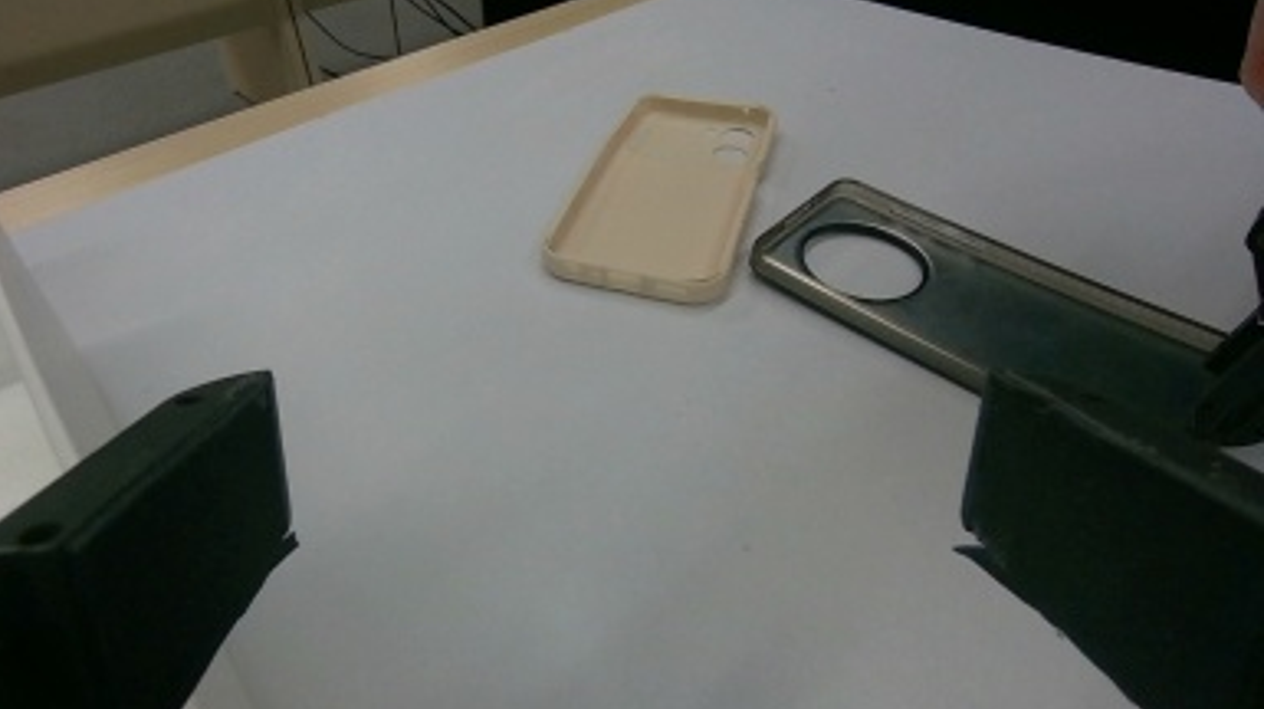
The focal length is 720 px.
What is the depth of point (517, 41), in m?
0.568
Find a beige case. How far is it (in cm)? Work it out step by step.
Pixel: (648, 228)
Edges: (589, 171), (744, 216)
Span in the image = sqrt((744 - 589)**2 + (216 - 171)**2) = 161 px
True span ~ 8.2 cm
Depth = focal length * true span / span in the image = 720 * 8.2 / 161 = 36.7 cm
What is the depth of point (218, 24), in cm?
150.7
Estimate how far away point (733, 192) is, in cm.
35.8
